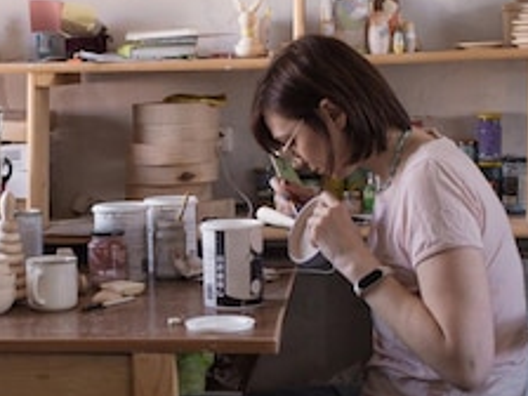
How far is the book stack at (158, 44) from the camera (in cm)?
352.0
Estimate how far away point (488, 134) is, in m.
3.553
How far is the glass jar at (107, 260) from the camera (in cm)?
281.8
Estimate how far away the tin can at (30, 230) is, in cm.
281.8
